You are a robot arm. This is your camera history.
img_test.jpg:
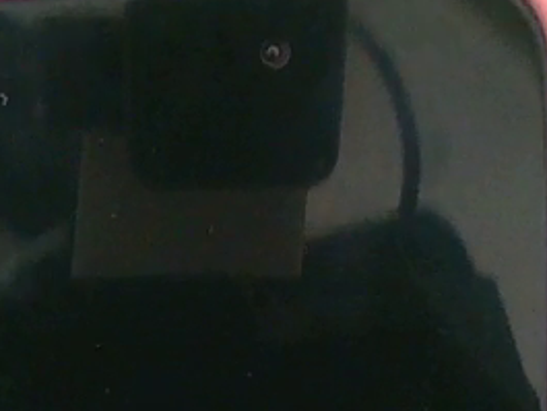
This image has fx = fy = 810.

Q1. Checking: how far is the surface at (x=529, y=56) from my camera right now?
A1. The depth is 81 millimetres.

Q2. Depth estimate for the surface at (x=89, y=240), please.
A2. Roughly 81 millimetres from the viewpoint.

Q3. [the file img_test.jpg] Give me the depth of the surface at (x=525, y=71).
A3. 81 millimetres or so.

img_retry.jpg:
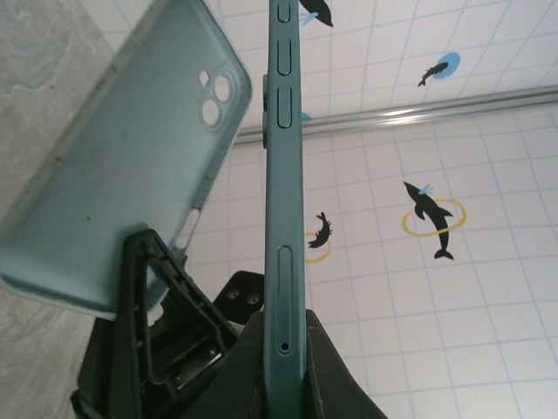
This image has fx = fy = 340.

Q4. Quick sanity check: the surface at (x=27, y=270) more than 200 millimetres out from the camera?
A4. no

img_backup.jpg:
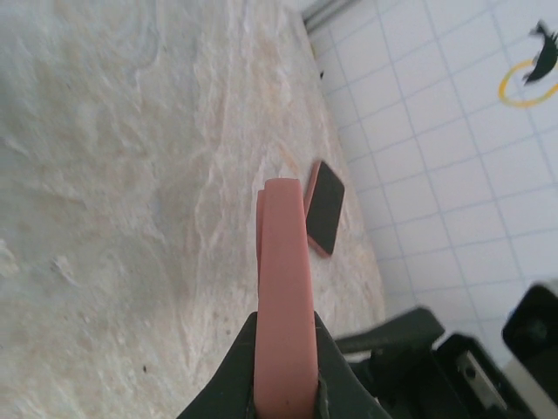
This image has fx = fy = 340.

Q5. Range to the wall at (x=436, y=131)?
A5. That's 597 millimetres.

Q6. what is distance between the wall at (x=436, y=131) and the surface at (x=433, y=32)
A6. Estimated: 167 millimetres.

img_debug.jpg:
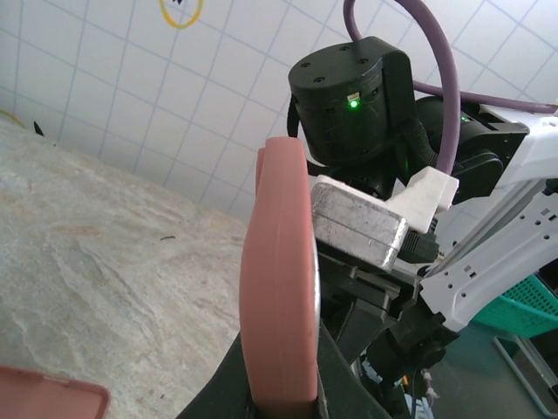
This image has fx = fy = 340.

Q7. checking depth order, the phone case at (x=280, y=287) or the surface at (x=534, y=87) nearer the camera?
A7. The closer one is the phone case at (x=280, y=287).

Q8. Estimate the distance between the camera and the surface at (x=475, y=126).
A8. 242 millimetres from the camera.

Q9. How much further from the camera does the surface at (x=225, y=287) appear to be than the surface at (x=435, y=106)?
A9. The surface at (x=225, y=287) is farther by 243 millimetres.

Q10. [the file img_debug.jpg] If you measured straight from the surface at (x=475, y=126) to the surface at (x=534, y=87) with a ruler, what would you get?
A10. It comes to 516 millimetres.

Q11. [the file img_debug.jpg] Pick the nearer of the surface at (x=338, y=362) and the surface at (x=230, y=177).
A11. It's the surface at (x=338, y=362).

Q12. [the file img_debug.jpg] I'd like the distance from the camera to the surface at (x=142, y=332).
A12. Roughly 392 millimetres.

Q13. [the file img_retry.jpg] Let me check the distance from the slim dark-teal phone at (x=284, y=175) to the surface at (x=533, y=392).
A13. That's roughly 753 millimetres.

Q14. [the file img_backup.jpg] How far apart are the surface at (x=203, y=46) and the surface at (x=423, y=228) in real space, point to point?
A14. Estimated: 481 millimetres.

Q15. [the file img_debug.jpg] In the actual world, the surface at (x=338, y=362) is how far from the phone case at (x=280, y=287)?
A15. Somewhere around 24 millimetres.

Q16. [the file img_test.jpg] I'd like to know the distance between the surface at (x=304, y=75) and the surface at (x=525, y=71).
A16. About 22 millimetres apart.

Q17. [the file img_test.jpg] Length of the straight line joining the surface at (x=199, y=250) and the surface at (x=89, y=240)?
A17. Roughly 11 millimetres.

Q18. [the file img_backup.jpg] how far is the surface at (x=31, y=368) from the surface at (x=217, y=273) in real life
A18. The distance is about 163 millimetres.

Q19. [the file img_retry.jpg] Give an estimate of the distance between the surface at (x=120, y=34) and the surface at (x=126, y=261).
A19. roughly 564 millimetres

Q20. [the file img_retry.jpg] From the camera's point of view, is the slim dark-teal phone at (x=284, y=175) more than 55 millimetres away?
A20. yes

